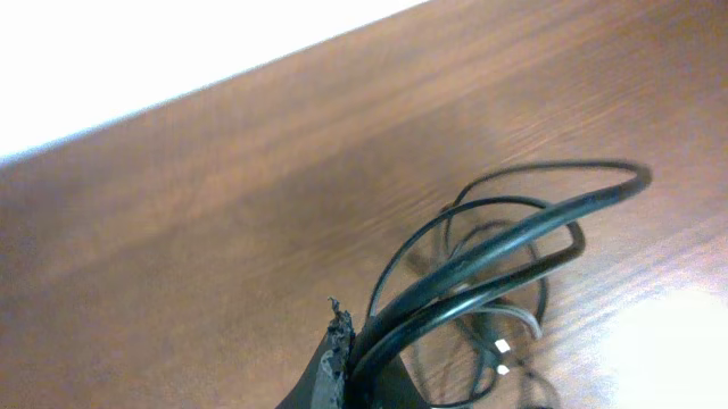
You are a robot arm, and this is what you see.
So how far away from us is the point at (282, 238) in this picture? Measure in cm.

~36.4 cm

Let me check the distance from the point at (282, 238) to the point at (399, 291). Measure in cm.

~12.5 cm

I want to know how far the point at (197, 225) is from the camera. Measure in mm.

~366 mm

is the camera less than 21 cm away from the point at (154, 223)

no

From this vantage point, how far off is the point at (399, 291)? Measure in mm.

~350 mm

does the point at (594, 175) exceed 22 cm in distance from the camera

yes

